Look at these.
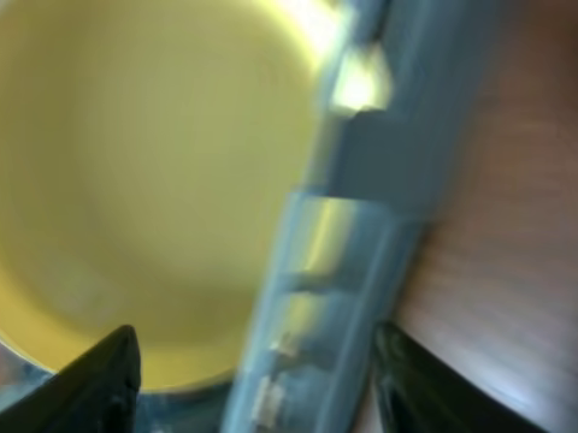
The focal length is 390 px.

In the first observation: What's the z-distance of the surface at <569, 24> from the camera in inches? 6.9 inches
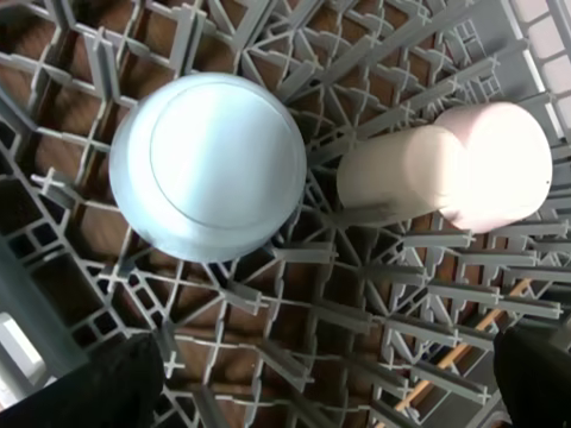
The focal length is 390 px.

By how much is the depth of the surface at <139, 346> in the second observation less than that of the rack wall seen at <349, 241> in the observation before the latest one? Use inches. 3.4 inches
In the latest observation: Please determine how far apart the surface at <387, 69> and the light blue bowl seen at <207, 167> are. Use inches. 8.8 inches
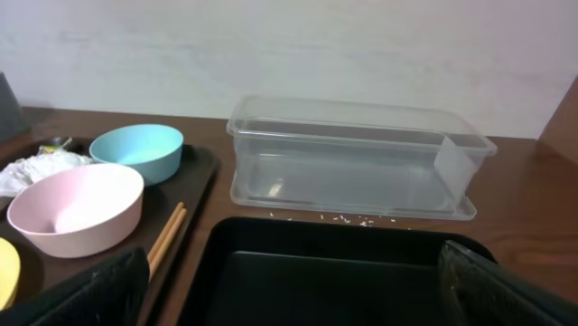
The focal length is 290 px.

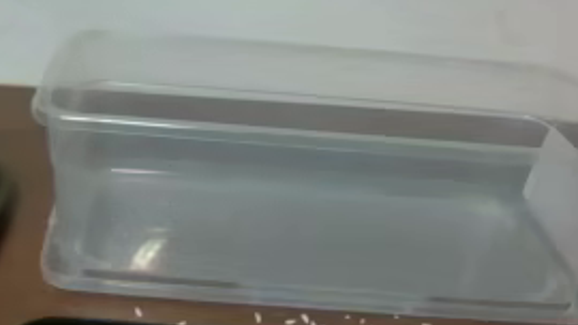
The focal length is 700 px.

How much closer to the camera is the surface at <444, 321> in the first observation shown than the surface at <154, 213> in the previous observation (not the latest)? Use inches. 5.9 inches
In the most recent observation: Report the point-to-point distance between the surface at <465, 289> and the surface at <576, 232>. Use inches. 2.8 inches
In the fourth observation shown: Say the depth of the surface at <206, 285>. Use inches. 14.9 inches
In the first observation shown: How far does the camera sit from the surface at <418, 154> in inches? 7.5 inches
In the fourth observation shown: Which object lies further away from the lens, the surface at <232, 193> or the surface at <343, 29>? the surface at <343, 29>
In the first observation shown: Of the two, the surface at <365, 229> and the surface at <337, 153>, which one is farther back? the surface at <365, 229>
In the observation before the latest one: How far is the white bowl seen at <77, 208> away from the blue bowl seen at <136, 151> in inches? 5.2 inches
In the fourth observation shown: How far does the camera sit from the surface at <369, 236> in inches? 17.8 inches
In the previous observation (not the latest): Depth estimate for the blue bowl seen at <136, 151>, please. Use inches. 17.6 inches
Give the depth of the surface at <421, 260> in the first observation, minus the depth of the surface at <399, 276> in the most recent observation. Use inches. -8.1 inches
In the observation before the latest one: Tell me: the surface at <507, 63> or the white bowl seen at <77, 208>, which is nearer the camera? the white bowl seen at <77, 208>
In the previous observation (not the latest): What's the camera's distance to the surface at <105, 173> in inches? 13.7 inches
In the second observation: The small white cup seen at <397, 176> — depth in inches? 10.2 inches
